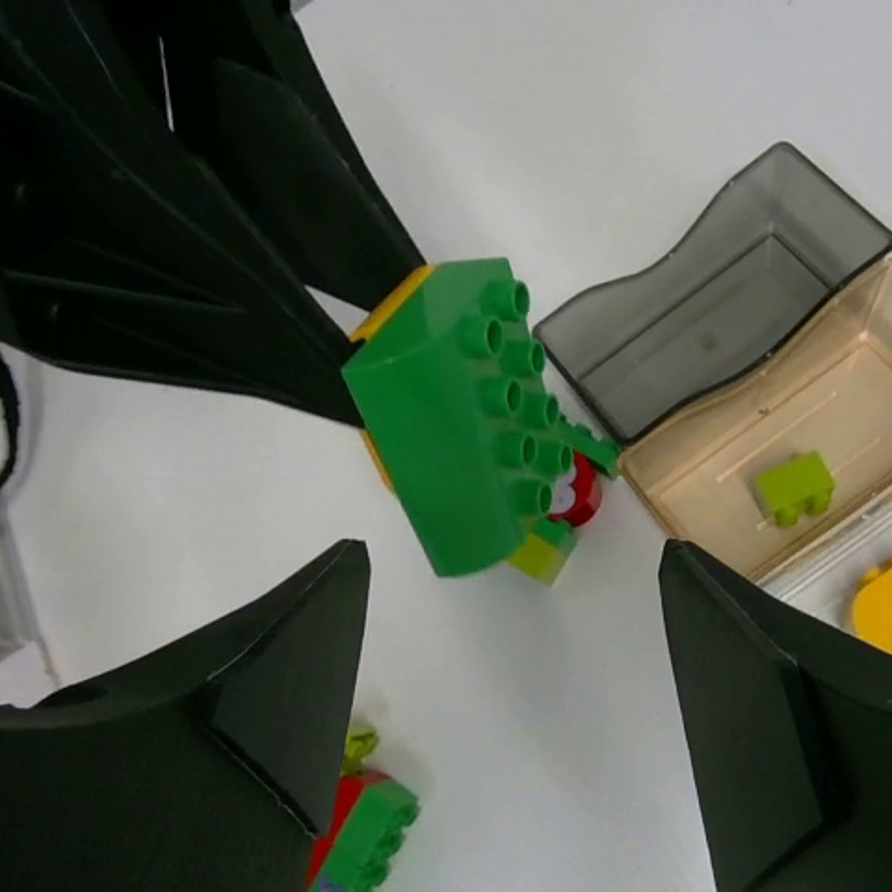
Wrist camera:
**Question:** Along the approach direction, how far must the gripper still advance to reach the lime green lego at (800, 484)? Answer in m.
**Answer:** 0.131

